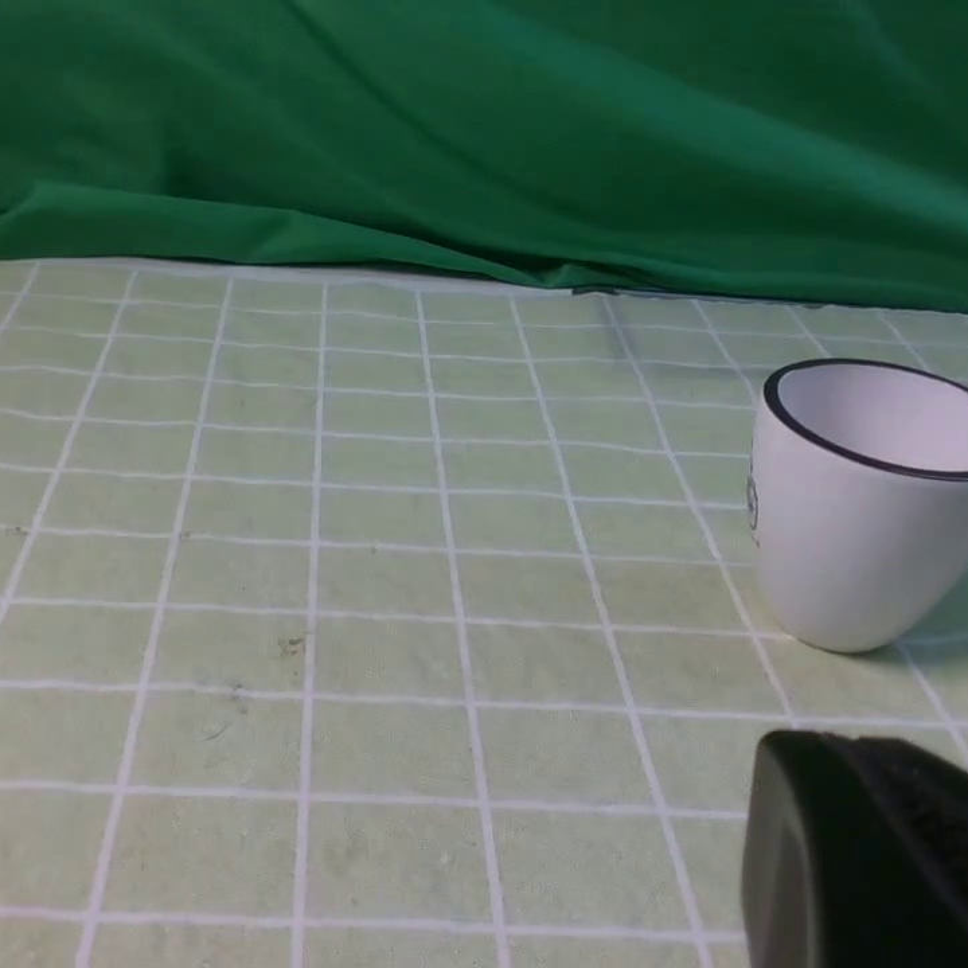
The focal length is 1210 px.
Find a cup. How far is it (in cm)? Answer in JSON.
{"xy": [861, 559], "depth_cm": 35.5}
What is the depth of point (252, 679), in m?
0.353
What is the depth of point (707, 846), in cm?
31.3
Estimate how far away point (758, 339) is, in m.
0.593
